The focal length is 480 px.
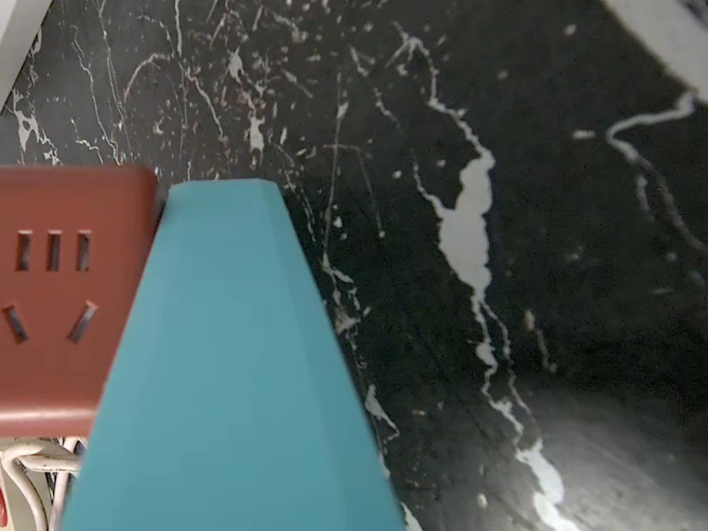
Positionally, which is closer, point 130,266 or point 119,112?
point 130,266

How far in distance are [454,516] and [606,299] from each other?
64 mm

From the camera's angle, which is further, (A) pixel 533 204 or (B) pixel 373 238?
(B) pixel 373 238

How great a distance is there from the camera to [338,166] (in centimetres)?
13.4

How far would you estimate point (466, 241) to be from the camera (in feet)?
0.40

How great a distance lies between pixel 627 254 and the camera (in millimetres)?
106

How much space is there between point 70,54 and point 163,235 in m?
0.17

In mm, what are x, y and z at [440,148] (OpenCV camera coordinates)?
(18, -25, 119)

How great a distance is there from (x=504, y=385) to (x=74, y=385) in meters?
0.09

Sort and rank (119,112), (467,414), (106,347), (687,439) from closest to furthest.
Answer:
(106,347) < (687,439) < (467,414) < (119,112)

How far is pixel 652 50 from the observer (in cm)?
9.8

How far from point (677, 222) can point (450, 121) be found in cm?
4.4

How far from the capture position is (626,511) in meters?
0.11

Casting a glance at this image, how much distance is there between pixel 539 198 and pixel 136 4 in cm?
15.4

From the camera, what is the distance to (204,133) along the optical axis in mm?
160

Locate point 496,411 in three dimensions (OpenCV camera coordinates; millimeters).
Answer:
(31, 31, 124)

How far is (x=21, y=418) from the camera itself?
0.08 metres

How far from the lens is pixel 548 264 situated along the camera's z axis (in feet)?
0.37

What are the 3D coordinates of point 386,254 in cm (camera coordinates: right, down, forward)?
(0.7, -0.3, 13.1)

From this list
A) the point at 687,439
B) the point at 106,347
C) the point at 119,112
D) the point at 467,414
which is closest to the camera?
the point at 106,347

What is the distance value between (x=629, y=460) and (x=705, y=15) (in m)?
0.08

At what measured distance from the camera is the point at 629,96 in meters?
0.10

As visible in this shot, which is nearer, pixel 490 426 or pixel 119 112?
pixel 490 426
